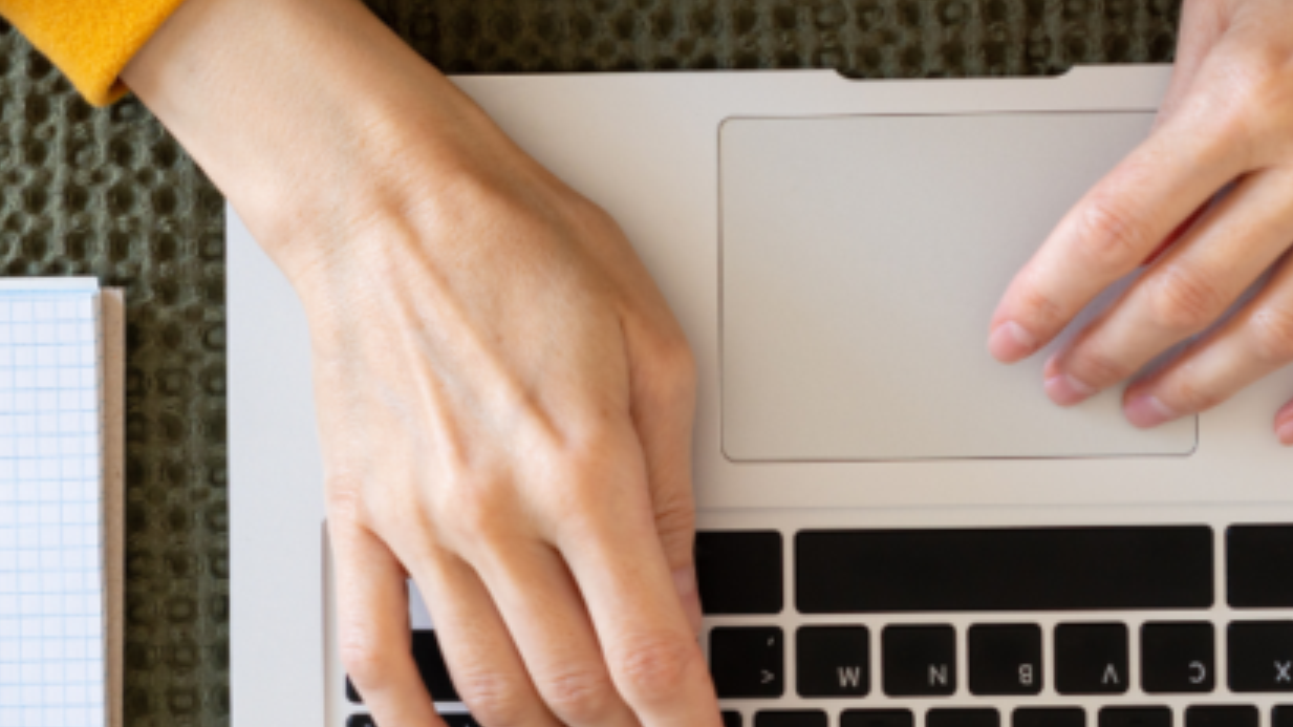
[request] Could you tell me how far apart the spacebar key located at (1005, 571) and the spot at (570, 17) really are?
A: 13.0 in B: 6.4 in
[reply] B
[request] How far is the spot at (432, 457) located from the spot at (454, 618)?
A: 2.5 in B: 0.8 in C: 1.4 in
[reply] C
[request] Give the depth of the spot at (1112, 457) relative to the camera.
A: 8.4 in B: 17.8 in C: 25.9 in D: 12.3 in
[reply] B
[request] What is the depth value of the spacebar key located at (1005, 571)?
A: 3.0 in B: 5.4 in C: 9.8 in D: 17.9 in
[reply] D
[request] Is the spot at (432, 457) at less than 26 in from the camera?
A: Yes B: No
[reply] A
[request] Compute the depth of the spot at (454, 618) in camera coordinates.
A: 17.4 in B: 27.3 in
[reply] A
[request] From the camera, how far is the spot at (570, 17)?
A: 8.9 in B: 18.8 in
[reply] B
